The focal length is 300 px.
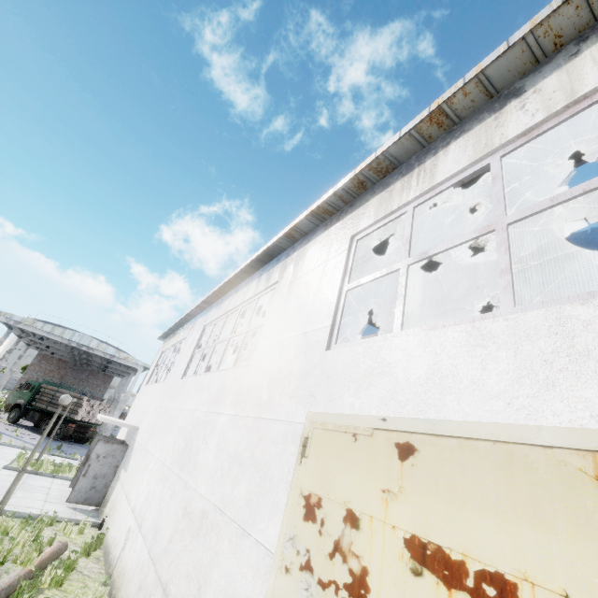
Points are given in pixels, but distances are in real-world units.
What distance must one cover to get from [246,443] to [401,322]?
124 inches

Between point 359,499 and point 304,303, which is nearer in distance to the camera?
point 359,499

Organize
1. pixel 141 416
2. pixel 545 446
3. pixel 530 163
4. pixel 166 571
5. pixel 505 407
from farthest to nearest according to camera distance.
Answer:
pixel 141 416 → pixel 166 571 → pixel 530 163 → pixel 505 407 → pixel 545 446

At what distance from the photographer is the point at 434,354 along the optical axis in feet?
8.92

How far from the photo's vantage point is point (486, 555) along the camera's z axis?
5.79ft

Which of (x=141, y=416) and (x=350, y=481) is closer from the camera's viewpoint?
(x=350, y=481)

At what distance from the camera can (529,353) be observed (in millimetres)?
2102

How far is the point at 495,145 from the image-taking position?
3.31m

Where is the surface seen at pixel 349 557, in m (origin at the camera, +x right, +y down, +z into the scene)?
(0.41, 2.10, 2.44)

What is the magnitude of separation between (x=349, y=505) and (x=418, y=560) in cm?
72

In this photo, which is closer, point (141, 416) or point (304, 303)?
point (304, 303)

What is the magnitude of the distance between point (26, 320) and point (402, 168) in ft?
117

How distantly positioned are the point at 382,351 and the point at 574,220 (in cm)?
496

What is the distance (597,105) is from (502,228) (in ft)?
4.32

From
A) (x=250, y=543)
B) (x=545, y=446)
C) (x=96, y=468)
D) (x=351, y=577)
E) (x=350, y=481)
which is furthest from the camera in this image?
(x=96, y=468)

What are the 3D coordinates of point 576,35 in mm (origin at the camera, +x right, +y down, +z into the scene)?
(2859, -2724, 3086)

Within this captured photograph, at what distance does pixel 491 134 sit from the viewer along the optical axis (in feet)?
11.3

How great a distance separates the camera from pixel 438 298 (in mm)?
8148

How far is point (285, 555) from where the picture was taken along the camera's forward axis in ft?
9.80

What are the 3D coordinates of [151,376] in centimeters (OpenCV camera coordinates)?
(-834, 437, 1695)

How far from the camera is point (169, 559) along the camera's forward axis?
4.99m

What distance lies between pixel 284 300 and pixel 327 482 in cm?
368

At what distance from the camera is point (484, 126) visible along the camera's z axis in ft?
11.8
